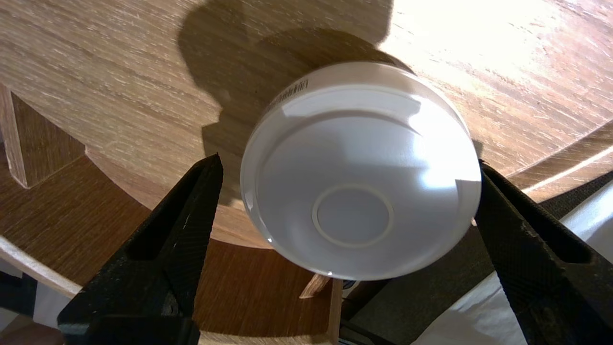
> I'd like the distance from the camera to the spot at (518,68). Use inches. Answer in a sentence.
The camera sees the spot at (518,68) at a depth of 4.7 inches.
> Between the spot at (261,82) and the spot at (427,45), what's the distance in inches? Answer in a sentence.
The direct distance between the spot at (261,82) and the spot at (427,45) works out to 2.9 inches.
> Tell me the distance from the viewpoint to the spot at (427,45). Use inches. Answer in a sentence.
Looking through the camera, the spot at (427,45) is about 4.8 inches away.
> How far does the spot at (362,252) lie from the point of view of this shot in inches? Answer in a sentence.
The distance between the lens and the spot at (362,252) is 4.2 inches.
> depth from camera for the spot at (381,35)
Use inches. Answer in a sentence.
The spot at (381,35) is at a depth of 4.8 inches.
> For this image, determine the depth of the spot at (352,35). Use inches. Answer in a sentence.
The distance from the camera to the spot at (352,35) is 4.9 inches.
